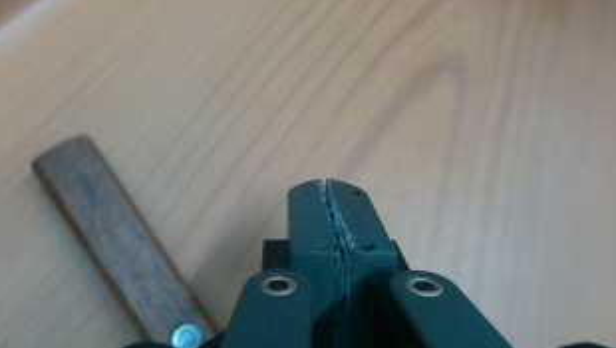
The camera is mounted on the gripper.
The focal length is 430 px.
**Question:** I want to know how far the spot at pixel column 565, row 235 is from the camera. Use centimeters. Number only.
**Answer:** 14.7

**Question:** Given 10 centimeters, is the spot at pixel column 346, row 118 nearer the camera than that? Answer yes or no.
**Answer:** No

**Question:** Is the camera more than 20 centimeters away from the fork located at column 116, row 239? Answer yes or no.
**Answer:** No

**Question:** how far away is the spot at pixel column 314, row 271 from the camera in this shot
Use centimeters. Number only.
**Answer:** 7.6

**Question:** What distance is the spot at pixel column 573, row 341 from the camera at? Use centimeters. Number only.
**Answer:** 12.8

